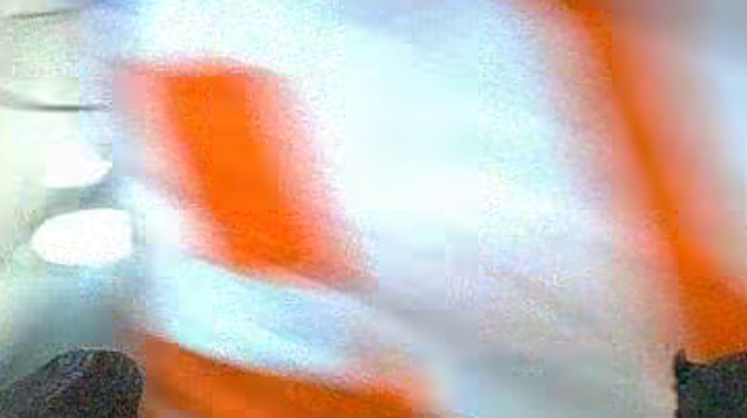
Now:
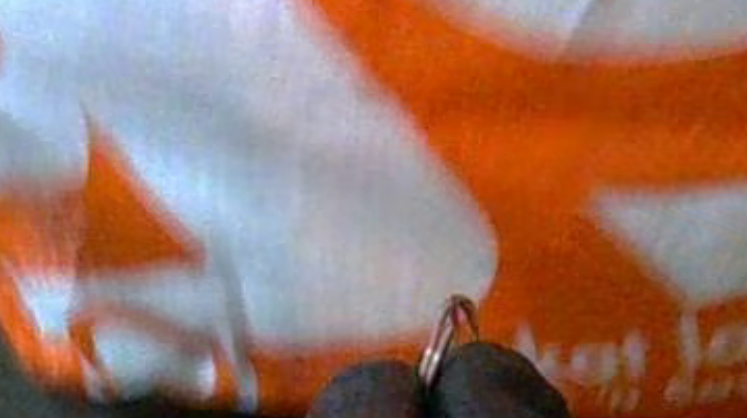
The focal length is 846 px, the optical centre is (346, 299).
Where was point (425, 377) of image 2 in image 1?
on the gripper
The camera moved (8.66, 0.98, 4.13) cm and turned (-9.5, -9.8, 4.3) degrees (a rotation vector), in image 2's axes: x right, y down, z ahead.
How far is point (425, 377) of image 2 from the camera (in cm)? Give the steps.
Same point in image 1: it moves with the camera, so can't triangulate
Depth by eye ~ 9.4 cm
